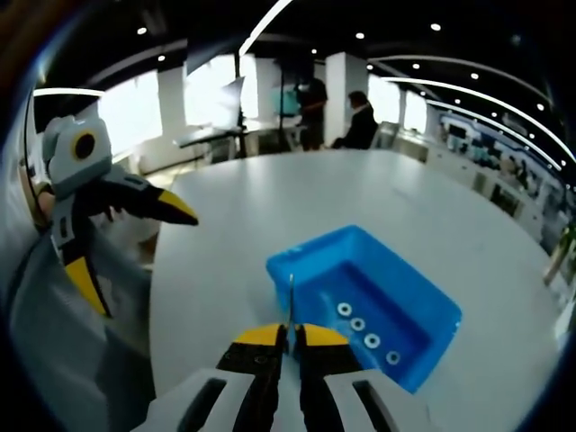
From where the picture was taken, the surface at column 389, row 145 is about 63.7 inches away.
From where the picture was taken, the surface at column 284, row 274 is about 7.7 inches away.
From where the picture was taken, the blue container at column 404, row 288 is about 6.8 inches away.
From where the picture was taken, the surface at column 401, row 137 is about 101.1 inches away.
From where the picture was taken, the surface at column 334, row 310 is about 7.5 inches away.
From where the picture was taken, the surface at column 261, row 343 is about 3.0 inches away.
